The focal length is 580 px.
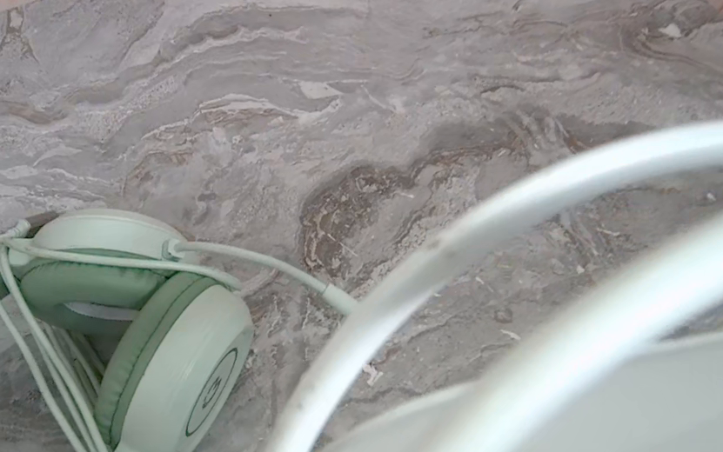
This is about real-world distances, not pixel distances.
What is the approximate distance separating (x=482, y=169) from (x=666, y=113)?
0.19 m

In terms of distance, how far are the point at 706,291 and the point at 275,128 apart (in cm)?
45.1

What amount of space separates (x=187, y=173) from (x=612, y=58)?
0.41 m

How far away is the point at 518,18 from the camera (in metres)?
0.62

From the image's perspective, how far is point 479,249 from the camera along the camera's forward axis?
0.276 feet

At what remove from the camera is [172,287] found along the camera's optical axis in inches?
11.17

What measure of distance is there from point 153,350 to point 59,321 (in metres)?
0.07

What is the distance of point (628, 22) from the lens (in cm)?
64.4

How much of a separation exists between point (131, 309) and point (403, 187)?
0.809ft

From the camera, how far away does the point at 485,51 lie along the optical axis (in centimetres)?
58.4

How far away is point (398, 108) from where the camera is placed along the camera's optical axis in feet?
1.72

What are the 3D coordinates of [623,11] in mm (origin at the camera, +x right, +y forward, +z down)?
(245, 653, -191)

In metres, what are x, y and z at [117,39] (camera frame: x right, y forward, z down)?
(-0.222, 0.509, -0.155)

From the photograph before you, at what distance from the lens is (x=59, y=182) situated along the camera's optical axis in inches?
16.36

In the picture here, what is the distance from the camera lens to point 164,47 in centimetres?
51.4

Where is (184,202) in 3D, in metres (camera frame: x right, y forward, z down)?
(-0.136, 0.429, -0.016)

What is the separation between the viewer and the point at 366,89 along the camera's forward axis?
0.53 metres
